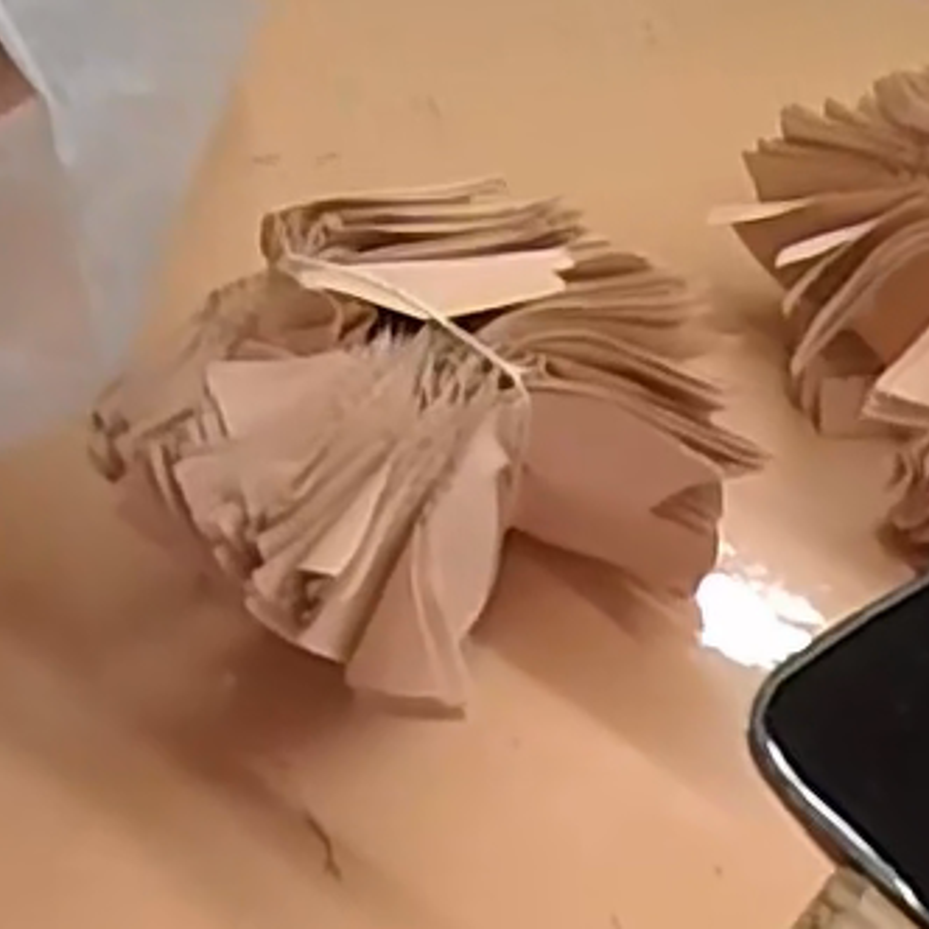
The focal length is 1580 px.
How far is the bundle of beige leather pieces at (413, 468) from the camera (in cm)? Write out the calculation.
Edges: (263, 219), (702, 583)
Physical span ≈ 16.2 cm
Span in pixels = √((702 − 263)² + (583 − 219)²) = 570 px
Depth = focal length × physical span / span in pixels = 1580 × 16.2 / 570 = 44.9 cm
